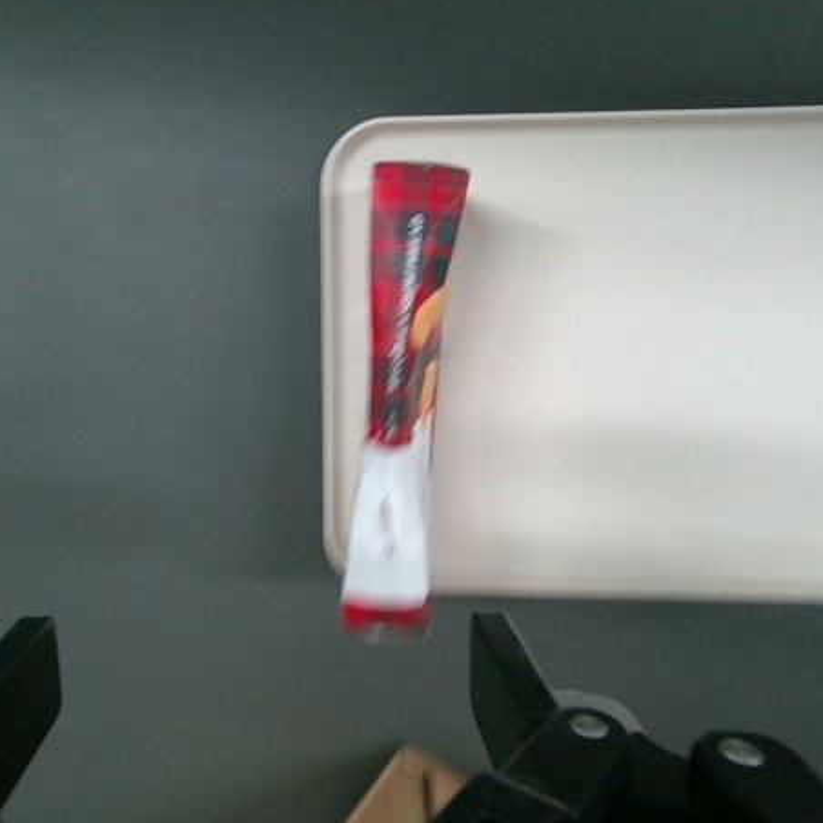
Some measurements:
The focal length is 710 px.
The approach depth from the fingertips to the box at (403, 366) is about 140 millimeters.
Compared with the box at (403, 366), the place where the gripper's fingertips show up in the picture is lower.
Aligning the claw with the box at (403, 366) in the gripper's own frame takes 51 millimeters to the right and 42 millimeters up.
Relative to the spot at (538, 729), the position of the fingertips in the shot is higher.
